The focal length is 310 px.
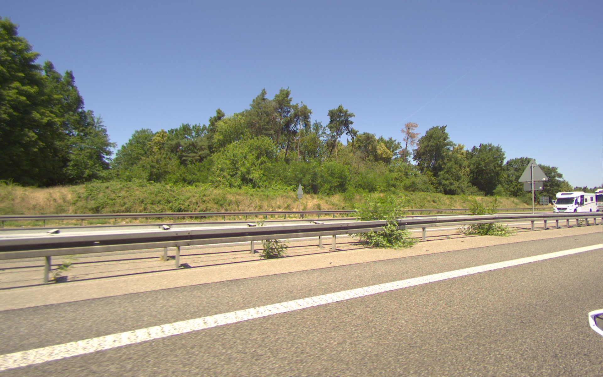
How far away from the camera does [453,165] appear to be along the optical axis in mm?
75162

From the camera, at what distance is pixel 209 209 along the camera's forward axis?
25.9 m

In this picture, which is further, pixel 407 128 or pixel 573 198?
pixel 407 128

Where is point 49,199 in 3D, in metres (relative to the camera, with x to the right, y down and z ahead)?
(-18.90, 0.65, 23.01)

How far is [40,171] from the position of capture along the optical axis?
29.9 meters

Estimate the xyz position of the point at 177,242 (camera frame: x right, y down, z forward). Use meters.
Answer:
(-2.35, 0.93, 5.77)

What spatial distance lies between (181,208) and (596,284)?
26143mm

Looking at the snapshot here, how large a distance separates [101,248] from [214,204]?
23848mm

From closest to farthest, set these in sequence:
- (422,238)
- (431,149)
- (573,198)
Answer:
(422,238), (573,198), (431,149)

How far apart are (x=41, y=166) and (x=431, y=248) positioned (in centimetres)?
3632

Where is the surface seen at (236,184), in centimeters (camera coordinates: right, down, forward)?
(-739, -64, 3418)

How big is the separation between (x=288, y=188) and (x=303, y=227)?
29.8 m

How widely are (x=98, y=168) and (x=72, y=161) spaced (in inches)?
243

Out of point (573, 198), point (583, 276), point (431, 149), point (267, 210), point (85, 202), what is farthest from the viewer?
point (431, 149)

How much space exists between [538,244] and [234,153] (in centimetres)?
3083

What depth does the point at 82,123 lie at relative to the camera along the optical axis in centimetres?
4000

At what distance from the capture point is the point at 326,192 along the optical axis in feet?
130

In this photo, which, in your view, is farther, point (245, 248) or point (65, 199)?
point (65, 199)

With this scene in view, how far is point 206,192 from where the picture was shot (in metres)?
29.5

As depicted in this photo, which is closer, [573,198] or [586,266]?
[586,266]

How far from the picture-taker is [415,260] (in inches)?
261

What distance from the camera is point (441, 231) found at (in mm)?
12300

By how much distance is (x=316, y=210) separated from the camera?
34.3m
